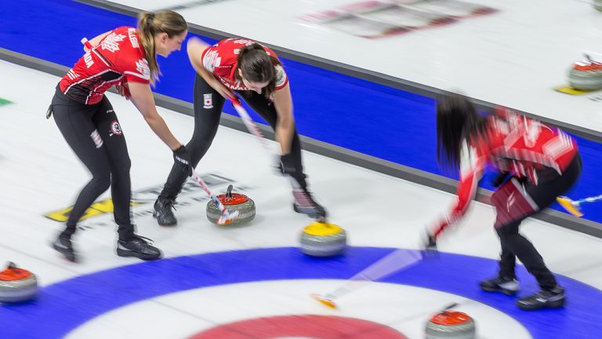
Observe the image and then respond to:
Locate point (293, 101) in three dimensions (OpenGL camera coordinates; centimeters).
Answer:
(-5, 50, -1586)

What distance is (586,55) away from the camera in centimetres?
1725

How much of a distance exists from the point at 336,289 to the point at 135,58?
1599 mm

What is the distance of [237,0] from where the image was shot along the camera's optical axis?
2062 centimetres

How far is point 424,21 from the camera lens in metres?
19.9

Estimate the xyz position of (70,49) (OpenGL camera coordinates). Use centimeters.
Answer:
(-194, 101, -1820)

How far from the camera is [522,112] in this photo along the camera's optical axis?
1497cm

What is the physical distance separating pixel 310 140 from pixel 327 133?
0.18 m

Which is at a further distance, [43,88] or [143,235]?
[43,88]

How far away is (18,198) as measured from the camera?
42.8ft

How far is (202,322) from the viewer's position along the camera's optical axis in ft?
33.6

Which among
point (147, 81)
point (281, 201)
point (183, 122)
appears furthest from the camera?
point (183, 122)

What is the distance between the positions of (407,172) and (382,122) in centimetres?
118

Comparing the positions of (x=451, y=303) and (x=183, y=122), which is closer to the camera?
(x=451, y=303)

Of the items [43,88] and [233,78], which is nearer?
[233,78]

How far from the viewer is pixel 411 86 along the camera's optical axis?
15508 millimetres

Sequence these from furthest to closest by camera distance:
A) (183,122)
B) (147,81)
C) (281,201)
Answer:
(183,122) > (281,201) > (147,81)

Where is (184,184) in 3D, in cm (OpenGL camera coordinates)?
(-75, -10, -1380)

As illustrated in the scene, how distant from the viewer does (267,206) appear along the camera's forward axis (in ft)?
43.2

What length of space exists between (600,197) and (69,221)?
342cm

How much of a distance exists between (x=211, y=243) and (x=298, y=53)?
193 inches

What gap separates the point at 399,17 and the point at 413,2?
110cm

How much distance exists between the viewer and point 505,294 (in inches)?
427
